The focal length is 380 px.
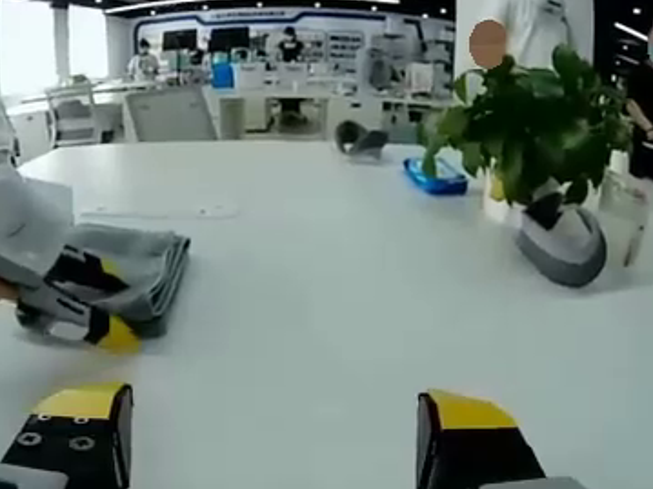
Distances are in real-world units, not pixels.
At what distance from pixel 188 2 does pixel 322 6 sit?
1890mm

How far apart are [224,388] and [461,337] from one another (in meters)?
0.237

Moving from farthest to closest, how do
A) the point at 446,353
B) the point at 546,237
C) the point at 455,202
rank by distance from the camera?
the point at 455,202 > the point at 546,237 > the point at 446,353

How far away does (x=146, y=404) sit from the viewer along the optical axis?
0.269 meters

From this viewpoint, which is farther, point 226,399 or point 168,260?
point 168,260

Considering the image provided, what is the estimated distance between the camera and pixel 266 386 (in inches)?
12.08

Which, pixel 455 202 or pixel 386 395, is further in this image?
pixel 455 202

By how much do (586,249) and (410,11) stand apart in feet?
18.568

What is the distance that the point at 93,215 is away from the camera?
0.590 m

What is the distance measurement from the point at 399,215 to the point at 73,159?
0.943 meters

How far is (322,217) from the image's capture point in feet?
2.131

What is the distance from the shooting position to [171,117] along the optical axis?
1.674 meters

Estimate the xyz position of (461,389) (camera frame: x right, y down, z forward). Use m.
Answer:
(0.122, 0.129, 0.310)

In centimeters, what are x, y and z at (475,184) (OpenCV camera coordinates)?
(36.1, -13.5, 86.6)

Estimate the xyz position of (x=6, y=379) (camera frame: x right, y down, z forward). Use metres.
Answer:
(-0.286, 0.136, 0.248)

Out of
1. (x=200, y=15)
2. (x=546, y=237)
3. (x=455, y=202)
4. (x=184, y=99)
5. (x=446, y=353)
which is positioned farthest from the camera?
(x=200, y=15)

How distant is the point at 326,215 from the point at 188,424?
1.484ft

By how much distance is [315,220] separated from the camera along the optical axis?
2.063 feet

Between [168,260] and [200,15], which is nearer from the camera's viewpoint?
[168,260]

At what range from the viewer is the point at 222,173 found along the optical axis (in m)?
0.844

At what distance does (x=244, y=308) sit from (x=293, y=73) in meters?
2.946

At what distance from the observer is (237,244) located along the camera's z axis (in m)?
0.539

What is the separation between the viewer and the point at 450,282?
0.474 meters
